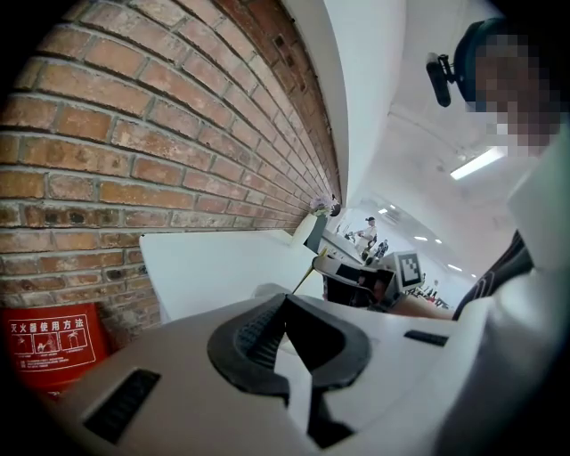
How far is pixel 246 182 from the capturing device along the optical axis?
18.00 inches

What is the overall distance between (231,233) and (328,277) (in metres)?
0.416

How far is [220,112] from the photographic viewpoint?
0.248 m

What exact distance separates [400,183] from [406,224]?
109.07 inches

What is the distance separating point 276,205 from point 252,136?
1.305 ft

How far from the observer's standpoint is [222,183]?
1.250ft

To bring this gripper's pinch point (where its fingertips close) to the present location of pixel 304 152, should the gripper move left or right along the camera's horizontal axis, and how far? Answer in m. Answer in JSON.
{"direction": "right", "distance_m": 0.091}

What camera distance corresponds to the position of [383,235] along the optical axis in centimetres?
464.3

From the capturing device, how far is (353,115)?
19.13 inches

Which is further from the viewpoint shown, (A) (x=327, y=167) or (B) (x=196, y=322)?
(A) (x=327, y=167)

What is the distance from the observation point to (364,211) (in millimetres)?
4434

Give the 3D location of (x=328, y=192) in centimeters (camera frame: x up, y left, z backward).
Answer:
(39.3, -48.4, -144.2)

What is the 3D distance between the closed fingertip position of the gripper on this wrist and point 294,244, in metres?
0.608

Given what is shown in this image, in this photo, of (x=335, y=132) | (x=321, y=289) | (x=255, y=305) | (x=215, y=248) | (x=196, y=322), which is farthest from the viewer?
(x=335, y=132)

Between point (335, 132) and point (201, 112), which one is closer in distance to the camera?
point (201, 112)

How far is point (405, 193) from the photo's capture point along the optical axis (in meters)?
2.420

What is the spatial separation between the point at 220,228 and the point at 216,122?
34.8 cm

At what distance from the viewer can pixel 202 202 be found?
1.180 ft

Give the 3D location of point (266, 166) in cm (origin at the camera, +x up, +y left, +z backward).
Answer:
(23.7, 7.1, -49.4)

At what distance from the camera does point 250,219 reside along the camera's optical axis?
1.990ft

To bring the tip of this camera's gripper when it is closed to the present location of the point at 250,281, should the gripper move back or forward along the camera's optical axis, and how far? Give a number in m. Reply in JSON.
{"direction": "forward", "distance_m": 0.238}

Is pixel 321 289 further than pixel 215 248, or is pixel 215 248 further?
pixel 321 289

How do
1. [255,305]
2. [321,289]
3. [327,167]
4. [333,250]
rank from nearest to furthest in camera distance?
[255,305] < [321,289] < [327,167] < [333,250]

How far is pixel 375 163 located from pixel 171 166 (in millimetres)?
3702

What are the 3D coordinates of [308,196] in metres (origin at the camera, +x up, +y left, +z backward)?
(0.249, -0.187, -1.038)

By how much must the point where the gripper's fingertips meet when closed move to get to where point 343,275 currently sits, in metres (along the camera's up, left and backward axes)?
(-0.022, -0.084, -0.087)

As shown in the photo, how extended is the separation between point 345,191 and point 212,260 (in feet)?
6.012
